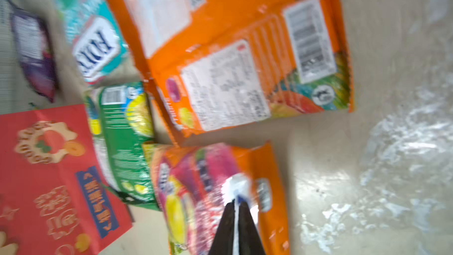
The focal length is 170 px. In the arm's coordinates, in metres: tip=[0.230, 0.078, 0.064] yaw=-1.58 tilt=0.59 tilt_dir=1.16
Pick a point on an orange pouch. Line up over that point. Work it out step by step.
Orange pouch: pixel (243, 55)
Spot straight below the gripper: (246, 197)
Error right in the image ≈ -0.007 m
Error up in the image ≈ 0.080 m
Image right, in the arm's axes = (cos(yaw), sin(yaw)) = (cos(-1.58), sin(-1.58)) = (-0.009, -1.000)
Image up, in the arm's axes = (-sin(yaw), cos(yaw)) = (1.000, -0.009)
Move = error right × image right + error up × image up = -0.007 × (-0.009, -1.000) + 0.080 × (1.000, -0.009) = (0.080, 0.006) m
Goal = tip + move = (0.230, 0.078) + (0.080, 0.006) = (0.310, 0.084) m
Length of the move = √(0.080² + 0.006²) = 0.080 m
Lined up before the move (within 0.02 m)? 0.080 ≥ 0.02, so no
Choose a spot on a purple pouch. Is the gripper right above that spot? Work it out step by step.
Purple pouch: pixel (45, 83)
Spot straight below the gripper: (246, 197)
Error right in the image ≈ -0.412 m
Error up in the image ≈ 0.053 m
Image right, in the arm's axes = (cos(yaw), sin(yaw)) = (cos(-1.58), sin(-1.58)) = (-0.009, -1.000)
Image up, in the arm's axes = (-sin(yaw), cos(yaw)) = (1.000, -0.009)
Move = error right × image right + error up × image up = -0.412 × (-0.009, -1.000) + 0.053 × (1.000, -0.009) = (0.057, 0.412) m
Goal = tip + move = (0.230, 0.078) + (0.057, 0.412) = (0.287, 0.490) m
Length of the move = √(0.057² + 0.412²) = 0.416 m
Lined up (within 0.02 m)? 0.416 ≥ 0.02, so no
